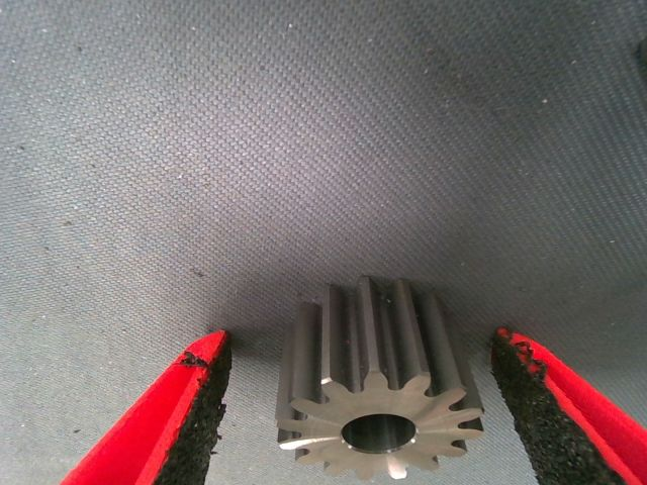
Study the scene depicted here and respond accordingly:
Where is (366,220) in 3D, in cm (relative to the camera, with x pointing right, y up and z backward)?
(0.7, 0.3, -7.7)

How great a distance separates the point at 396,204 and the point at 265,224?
0.026 m

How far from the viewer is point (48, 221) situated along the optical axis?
76 mm

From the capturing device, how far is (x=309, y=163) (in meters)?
0.071

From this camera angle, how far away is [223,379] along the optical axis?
90mm

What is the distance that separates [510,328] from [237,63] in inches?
3.23

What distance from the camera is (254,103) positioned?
0.215 ft

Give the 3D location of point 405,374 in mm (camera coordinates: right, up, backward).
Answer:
(14, -25, -70)

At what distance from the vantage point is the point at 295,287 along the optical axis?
0.086m

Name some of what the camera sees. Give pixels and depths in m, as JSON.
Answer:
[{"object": "larger gear", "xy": [378, 410], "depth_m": 0.073}]

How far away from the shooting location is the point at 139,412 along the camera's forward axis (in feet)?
0.216

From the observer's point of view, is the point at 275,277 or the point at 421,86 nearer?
the point at 421,86

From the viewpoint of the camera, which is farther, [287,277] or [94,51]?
[287,277]

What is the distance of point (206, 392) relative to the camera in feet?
0.255

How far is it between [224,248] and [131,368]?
0.154 ft

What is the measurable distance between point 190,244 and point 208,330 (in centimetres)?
2.5

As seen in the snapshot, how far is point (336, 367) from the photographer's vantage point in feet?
0.233
